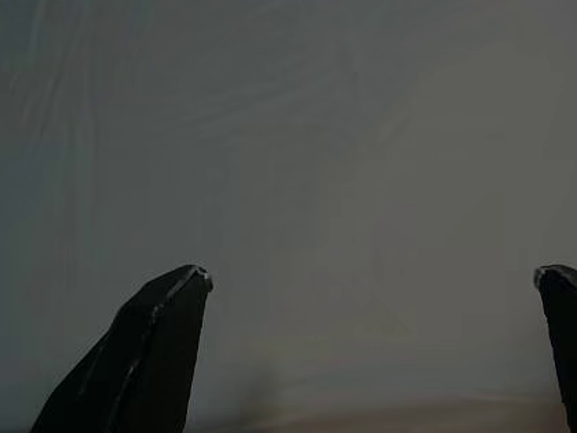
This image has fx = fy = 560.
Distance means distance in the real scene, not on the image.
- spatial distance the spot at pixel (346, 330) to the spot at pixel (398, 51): 23 centimetres
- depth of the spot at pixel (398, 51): 45 centimetres
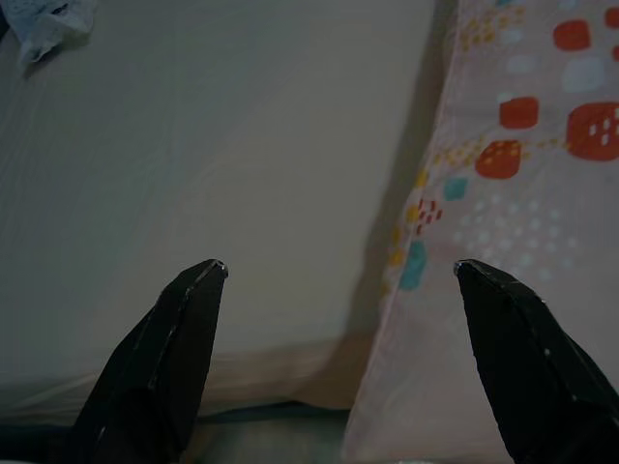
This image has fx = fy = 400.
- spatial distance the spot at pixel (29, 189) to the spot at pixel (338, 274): 46 centimetres
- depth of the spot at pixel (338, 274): 38 centimetres
